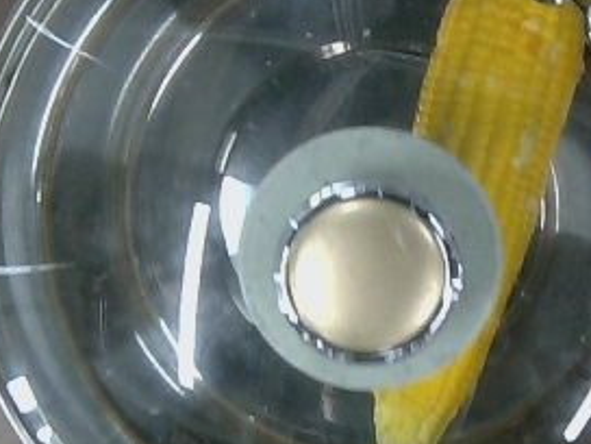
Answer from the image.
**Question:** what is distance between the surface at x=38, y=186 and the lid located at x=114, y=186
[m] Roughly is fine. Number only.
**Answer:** 0.04

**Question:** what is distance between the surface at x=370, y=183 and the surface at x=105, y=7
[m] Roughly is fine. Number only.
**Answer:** 0.11

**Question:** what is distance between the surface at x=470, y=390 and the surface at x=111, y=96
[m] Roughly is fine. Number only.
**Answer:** 0.16

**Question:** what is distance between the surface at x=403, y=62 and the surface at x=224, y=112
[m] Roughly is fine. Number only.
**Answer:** 0.07

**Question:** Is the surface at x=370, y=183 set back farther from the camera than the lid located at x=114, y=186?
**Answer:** no

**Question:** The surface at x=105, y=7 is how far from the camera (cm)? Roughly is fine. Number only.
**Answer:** 31

